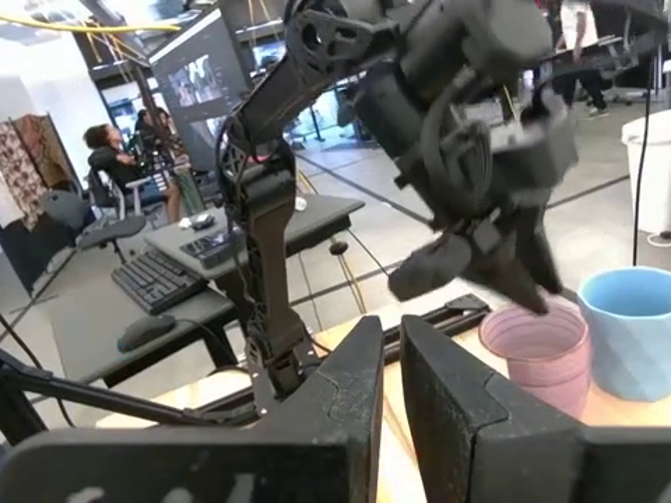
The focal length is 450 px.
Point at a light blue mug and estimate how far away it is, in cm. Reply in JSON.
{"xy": [636, 331], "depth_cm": 37.2}
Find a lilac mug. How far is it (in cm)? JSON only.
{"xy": [538, 354], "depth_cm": 37.8}
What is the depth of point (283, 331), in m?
0.697
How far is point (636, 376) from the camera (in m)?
0.394
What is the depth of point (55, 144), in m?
5.046
